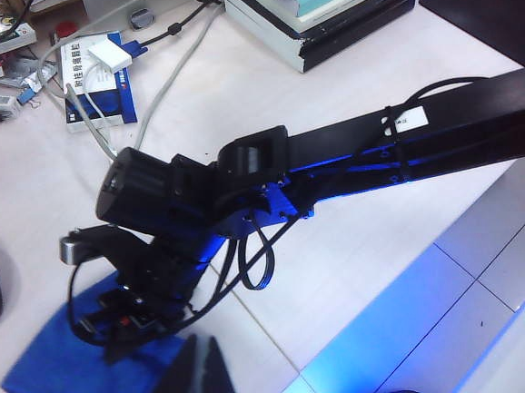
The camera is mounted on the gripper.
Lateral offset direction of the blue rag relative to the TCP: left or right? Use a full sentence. To reach the blue rag, the hand has to go left.
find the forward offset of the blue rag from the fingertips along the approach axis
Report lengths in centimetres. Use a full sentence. The forward distance from the fingertips along the gripper's pointing direction to the blue rag is 21.8 centimetres.
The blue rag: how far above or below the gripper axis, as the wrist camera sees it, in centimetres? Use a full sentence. Measured in the wrist cam image, the blue rag's vertical distance from the end effector's aim line is 30.3 centimetres down.
